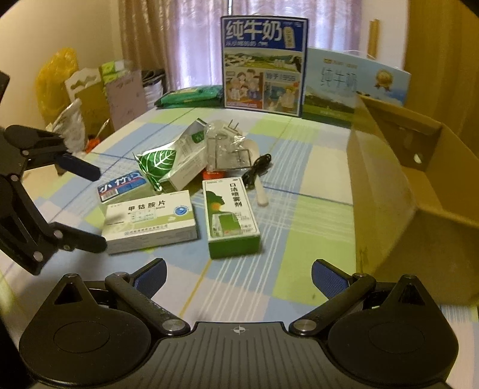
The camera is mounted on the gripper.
To put the cardboard box at <163, 219> at the image centre by sliding the object itself, should it move right or left?
Answer:
right
If the cardboard box at <163, 219> were shoved to the right across the picture, would it head toward the middle or the edge?
Answer:
the middle
